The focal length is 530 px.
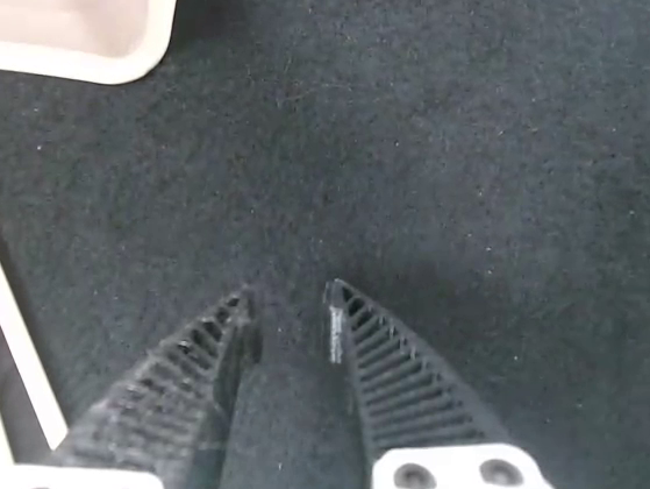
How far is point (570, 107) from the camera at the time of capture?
6.91 inches

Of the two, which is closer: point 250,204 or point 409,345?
point 409,345

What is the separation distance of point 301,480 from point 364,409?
0.228ft

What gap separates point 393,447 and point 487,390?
0.269ft

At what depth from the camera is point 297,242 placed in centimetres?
16.3

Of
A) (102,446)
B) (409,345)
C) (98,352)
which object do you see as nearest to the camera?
(102,446)

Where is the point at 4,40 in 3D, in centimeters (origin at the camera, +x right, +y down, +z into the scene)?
(-10.2, -6.5, 16.3)

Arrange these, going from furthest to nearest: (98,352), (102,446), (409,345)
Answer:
(98,352) > (409,345) > (102,446)

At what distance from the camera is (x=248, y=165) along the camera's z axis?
0.167 m

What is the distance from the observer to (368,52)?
0.175m

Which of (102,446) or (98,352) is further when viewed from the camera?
(98,352)

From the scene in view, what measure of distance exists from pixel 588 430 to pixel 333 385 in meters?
0.076

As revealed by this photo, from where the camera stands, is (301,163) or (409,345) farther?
(301,163)

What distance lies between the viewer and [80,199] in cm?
16.2

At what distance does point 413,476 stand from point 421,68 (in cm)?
13.4

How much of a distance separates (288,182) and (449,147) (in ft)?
0.173

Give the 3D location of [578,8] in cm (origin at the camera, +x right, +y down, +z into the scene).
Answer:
(8.5, -8.0, 18.2)

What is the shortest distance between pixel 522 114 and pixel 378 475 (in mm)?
135

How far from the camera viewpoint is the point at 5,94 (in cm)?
16.6

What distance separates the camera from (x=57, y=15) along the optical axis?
0.554 ft

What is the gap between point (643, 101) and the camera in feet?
0.580

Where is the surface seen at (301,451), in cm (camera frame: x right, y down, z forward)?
(-0.7, 6.0, 15.4)

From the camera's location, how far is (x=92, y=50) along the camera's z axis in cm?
16.7
